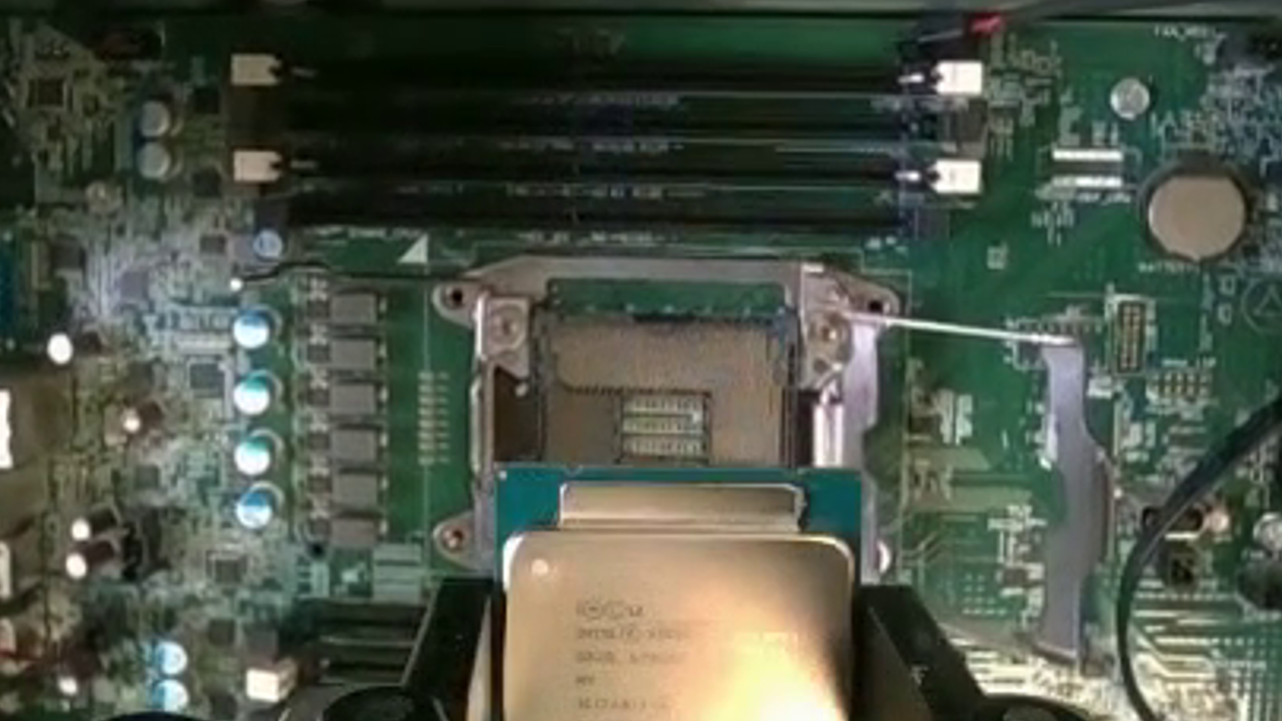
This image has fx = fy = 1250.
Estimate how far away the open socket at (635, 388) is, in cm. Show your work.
Physical size ≈ 9.1 cm
Endpoints: (472, 414), (879, 350)
Size in the image = √((879 - 472)² + (414 - 350)²) = 412 px
Distance = focal length · physical size / size in the image = 1250 · 9.1 / 412 = 27.6 cm
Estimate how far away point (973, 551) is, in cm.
28.1
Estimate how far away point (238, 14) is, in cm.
28.2
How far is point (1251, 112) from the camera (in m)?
0.269
